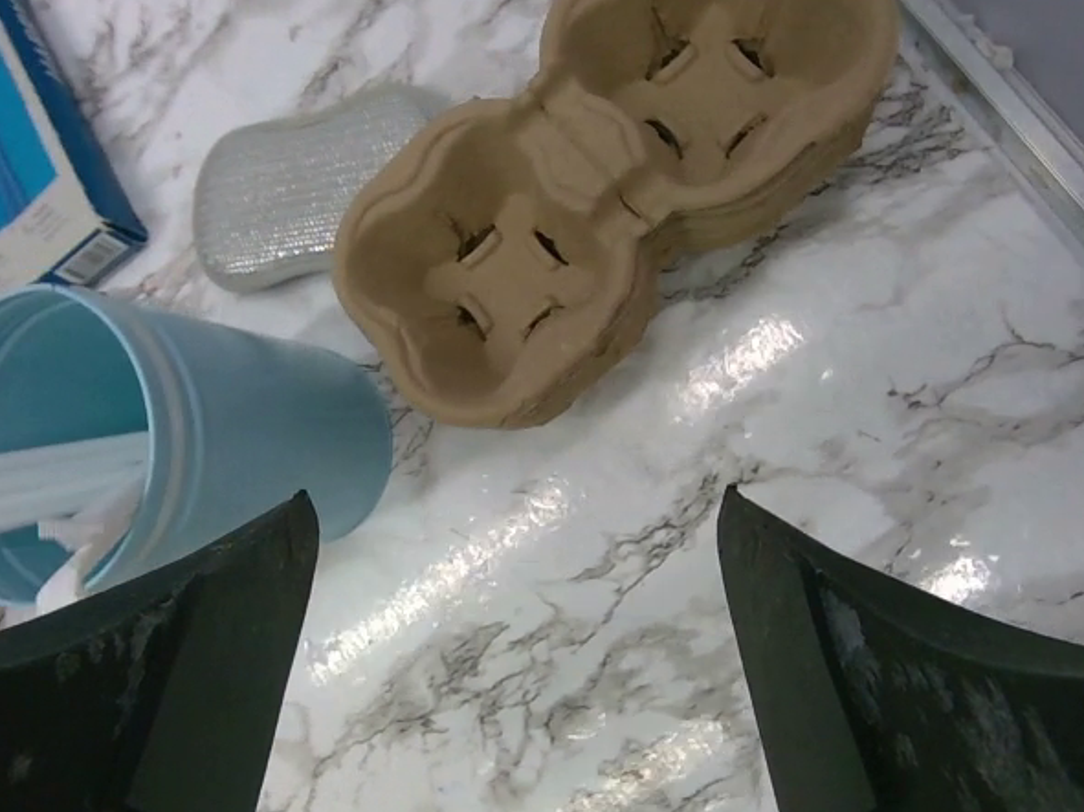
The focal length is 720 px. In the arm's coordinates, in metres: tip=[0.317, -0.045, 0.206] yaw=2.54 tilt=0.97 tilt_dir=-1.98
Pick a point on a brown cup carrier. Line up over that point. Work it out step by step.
Brown cup carrier: at (692, 103)
Spot straight below the gripper: (646, 487)
Error right in the image ≈ 0.030 m
Error up in the image ≈ 0.151 m
Image right, in the arm's axes = (cos(yaw), sin(yaw)) = (cos(2.54), sin(2.54)) = (-0.824, 0.566)
Image up, in the arm's axes = (-sin(yaw), cos(yaw)) = (-0.566, -0.824)
Move = error right · image right + error up · image up = 0.030 · (-0.824, 0.566) + 0.151 · (-0.566, -0.824) = (-0.110, -0.107) m
Target = tip + move = (0.317, -0.045) + (-0.110, -0.107) = (0.207, -0.152) m
Length of the move = √((-0.110)² + (-0.107)²) = 0.153 m
Lined up before moving (within 0.02 m)? 0.153 ≥ 0.02, so no
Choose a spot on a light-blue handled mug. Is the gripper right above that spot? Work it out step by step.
Light-blue handled mug: at (255, 420)
Spot straight below the gripper: (646, 487)
Error right in the image ≈ -0.130 m
Error up in the image ≈ 0.028 m
Image right, in the arm's axes = (cos(yaw), sin(yaw)) = (cos(2.54), sin(2.54)) = (-0.824, 0.566)
Image up, in the arm's axes = (-sin(yaw), cos(yaw)) = (-0.566, -0.824)
Move = error right · image right + error up · image up = -0.130 · (-0.824, 0.566) + 0.028 · (-0.566, -0.824) = (0.091, -0.097) m
Target = tip + move = (0.317, -0.045) + (0.091, -0.097) = (0.408, -0.142) m
Length of the move = √(0.091² + (-0.097)²) = 0.133 m
Lined up (within 0.02 m)? 0.133 ≥ 0.02, so no
